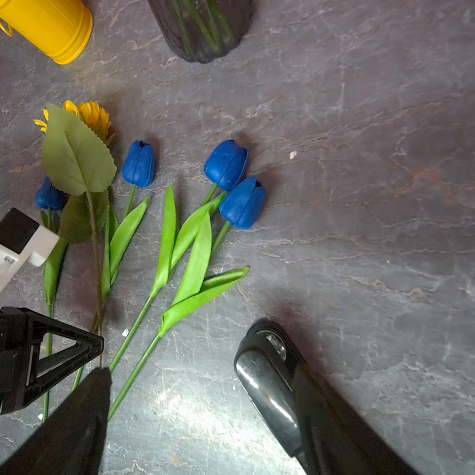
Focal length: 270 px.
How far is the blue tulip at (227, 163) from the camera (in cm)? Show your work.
Actual size ≈ 3.8 cm
Opposite edges: (215, 183), (239, 146)
Apparent size = √((239 - 215)² + (183 - 146)²) = 44 px
Distance = focal length · actual size / apparent size = 270 · 3.8 / 44 = 23.3 cm
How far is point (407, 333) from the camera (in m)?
0.189
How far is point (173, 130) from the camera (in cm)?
30.8
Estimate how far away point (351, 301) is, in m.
0.207
